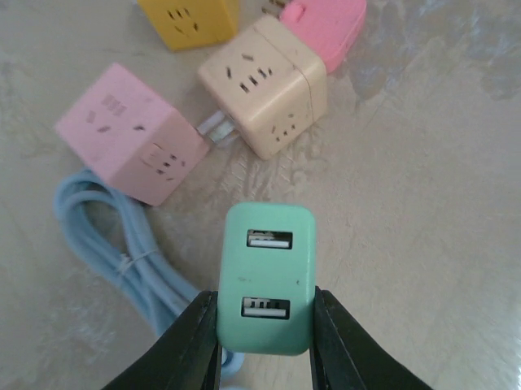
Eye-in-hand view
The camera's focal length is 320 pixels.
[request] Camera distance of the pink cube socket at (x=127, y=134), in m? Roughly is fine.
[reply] 0.18 m.
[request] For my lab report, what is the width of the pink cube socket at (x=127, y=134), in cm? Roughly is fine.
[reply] 6 cm.
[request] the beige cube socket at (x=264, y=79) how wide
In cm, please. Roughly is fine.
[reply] 6 cm.
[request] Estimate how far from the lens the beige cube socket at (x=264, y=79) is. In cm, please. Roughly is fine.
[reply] 17 cm.
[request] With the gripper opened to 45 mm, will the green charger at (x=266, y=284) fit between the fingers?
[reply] Yes.
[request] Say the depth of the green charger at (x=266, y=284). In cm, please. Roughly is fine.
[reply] 8 cm.
